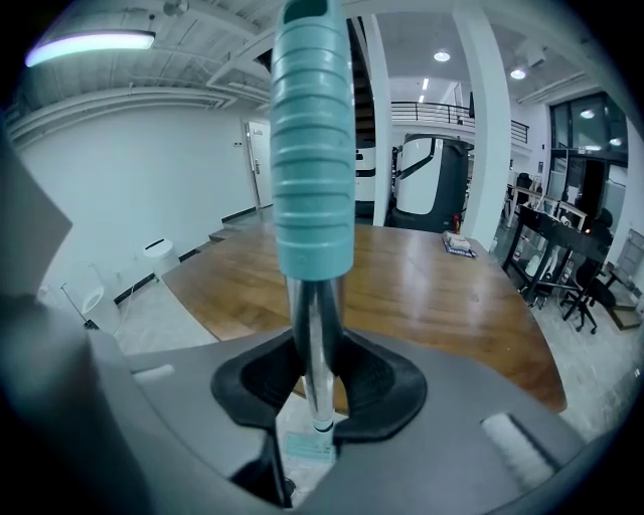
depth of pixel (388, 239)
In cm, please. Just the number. 47.5
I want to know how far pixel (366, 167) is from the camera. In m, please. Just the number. 1.772
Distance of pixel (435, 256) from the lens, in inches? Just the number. 14.1
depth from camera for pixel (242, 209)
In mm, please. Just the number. 2874
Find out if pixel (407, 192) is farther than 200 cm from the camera no
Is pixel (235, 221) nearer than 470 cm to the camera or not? yes
